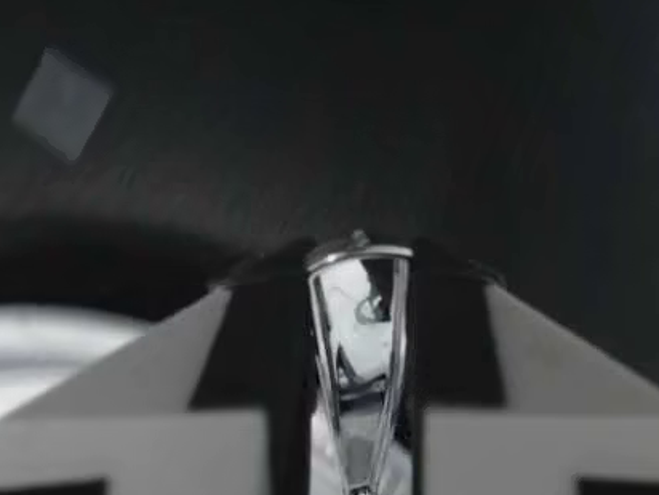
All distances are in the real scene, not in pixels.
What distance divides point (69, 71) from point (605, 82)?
0.421 feet

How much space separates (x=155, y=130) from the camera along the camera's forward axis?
256mm

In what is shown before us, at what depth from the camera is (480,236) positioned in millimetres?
258

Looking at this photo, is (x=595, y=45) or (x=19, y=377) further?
(x=19, y=377)

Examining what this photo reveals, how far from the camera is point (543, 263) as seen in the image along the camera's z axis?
260mm

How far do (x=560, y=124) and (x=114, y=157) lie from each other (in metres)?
0.11

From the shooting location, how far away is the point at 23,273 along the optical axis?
0.28 meters

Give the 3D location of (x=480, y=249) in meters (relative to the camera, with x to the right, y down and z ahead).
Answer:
(0.039, 0.000, 0.260)

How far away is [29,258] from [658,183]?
0.542ft

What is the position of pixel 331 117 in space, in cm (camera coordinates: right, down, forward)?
(0.1, -3.1, 24.9)

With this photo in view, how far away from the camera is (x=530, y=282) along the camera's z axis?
26.2 centimetres

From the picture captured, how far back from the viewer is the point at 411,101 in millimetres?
244

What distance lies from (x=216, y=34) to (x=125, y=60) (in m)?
0.02

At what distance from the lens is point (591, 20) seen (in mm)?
230

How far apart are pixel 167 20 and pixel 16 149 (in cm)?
5.4

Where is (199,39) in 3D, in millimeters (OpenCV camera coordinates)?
(-31, -49, 243)

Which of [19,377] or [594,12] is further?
[19,377]

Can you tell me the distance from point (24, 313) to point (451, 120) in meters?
0.12

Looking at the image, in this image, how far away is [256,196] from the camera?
261 mm

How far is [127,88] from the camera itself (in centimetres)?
25.2

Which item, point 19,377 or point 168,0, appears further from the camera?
point 19,377
